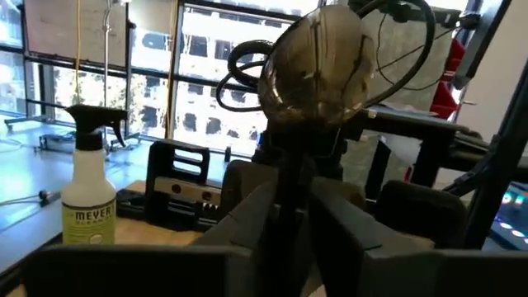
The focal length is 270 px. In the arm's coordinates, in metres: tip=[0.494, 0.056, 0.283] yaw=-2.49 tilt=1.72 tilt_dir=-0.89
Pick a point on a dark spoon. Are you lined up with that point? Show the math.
Dark spoon: pixel (318, 61)
Spot straight below the gripper: (291, 197)
Offset right in the image ≈ 0.001 m
Offset up in the image ≈ 0.001 m
Image right, in the arm's axes = (cos(yaw), sin(yaw)) = (cos(-2.49), sin(-2.49)) = (-0.795, -0.606)
Image up, in the arm's axes = (-sin(yaw), cos(yaw)) = (0.606, -0.795)
Move = offset right · image right + offset up · image up = 0.001 · (-0.795, -0.606) + 0.001 · (0.606, -0.795) = (0.000, -0.001) m
Target = tip + move = (0.494, 0.056) + (0.000, -0.001) = (0.494, 0.055) m
Length of the move = √(0.000² + (-0.001)²) = 0.001 m
Lined up (within 0.02 m)? 0.001 < 0.02, so yes
